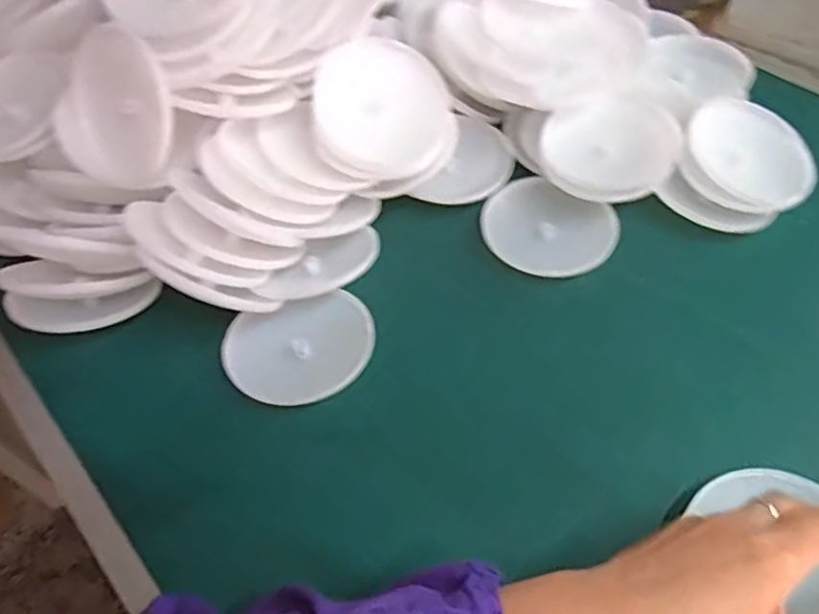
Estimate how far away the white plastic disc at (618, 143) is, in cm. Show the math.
Edges: (537, 149), (682, 149)
Actual span ≈ 12.8 cm
Apparent span = 682 - 537 = 145 px
Focal length ≈ 640 px
Distance = focal length * actual span / apparent span = 640 * 12.8 / 145 = 56.5 cm
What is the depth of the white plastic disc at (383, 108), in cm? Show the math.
Edges: (312, 117), (454, 117)
Actual span ≈ 12.0 cm
Apparent span = 454 - 312 = 142 px
Distance = focal length * actual span / apparent span = 640 * 12.0 / 142 = 54.1 cm
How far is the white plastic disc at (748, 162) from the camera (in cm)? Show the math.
Edges: (680, 161), (814, 161)
Actual span ≈ 11.9 cm
Apparent span = 814 - 680 = 134 px
Distance = focal length * actual span / apparent span = 640 * 11.9 / 134 = 56.8 cm
